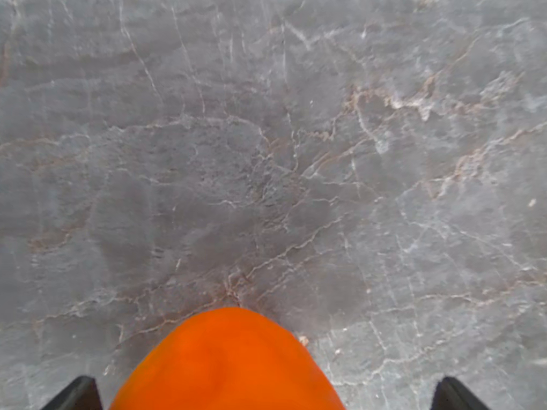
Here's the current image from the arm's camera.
| range to the point at [193, 282] | 5.5 in |
| the point at [271, 89] range from camera | 5.9 in |
| less depth (the point at [466, 176] vs the point at [26, 47]) | the point at [26, 47] |
| estimated 3D distance, the point at [417, 277] to the point at [52, 362] | 5.7 in |
| the point at [52, 362] distance from lens | 5.1 in |
| the point at [342, 273] depth | 5.9 in |
